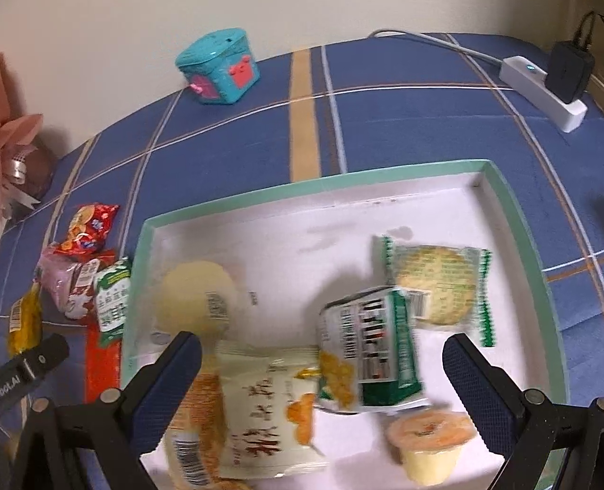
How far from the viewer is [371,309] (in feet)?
0.46

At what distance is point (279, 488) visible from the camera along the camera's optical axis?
0.14 metres

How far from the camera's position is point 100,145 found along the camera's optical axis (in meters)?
0.41

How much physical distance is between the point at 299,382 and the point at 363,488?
0.08 m

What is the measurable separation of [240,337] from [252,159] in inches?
6.55

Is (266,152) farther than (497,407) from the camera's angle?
Yes

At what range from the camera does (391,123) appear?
0.25 metres

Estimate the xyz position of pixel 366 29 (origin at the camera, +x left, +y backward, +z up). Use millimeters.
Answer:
(-91, -343, 326)

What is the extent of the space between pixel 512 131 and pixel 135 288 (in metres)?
0.37

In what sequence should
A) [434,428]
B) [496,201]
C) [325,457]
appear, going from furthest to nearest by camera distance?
[496,201], [325,457], [434,428]

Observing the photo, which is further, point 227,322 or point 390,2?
point 390,2

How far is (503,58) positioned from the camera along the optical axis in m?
0.28

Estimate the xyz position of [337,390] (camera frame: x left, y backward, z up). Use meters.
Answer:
(-0.018, -0.143, -0.079)

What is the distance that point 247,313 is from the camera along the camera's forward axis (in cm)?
20.0

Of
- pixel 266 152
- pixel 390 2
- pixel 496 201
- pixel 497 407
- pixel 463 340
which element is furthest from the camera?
pixel 390 2

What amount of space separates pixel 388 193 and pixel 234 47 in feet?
0.84

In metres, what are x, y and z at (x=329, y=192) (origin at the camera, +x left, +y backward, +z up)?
(-0.020, -0.211, 0.039)

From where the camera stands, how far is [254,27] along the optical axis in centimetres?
33.7

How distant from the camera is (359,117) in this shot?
0.26 metres

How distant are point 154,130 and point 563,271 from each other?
1.635ft

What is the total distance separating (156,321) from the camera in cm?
17.7

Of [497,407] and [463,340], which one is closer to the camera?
[497,407]

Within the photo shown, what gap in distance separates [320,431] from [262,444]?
0.04m
